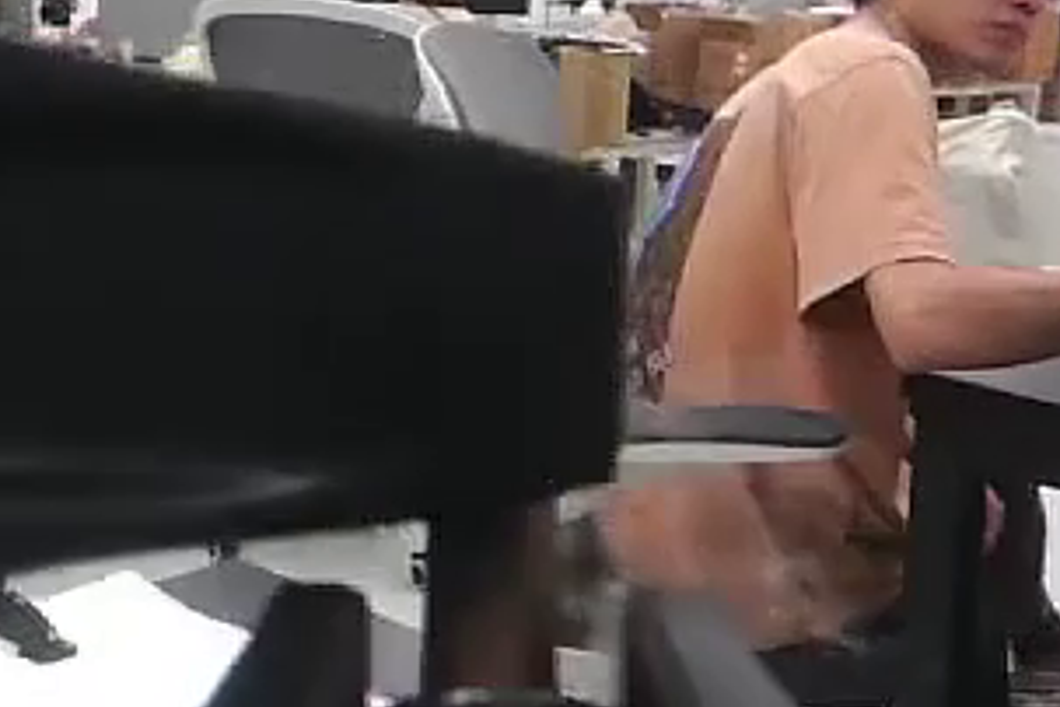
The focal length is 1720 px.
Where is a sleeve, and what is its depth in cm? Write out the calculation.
Pixel: (865, 138)
Edges: (789, 191), (939, 176)
Span in pixels = sqrt((939 - 789)^2 + (191 - 176)^2) = 151 px
Real span ≈ 12.7 cm
Depth = focal length * real span / span in pixels = 1720 * 12.7 / 151 = 144.7 cm
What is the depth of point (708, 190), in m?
1.560
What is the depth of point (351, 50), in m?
2.438
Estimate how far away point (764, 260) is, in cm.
150.8
